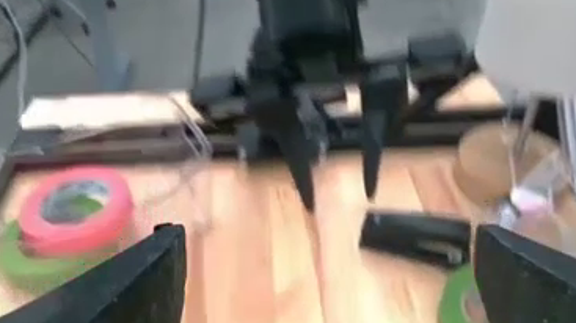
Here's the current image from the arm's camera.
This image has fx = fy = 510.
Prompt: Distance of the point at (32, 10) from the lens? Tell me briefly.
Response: 3.13 meters, roughly.

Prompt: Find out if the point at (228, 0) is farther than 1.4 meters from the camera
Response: yes

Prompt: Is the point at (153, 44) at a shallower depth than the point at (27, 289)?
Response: no

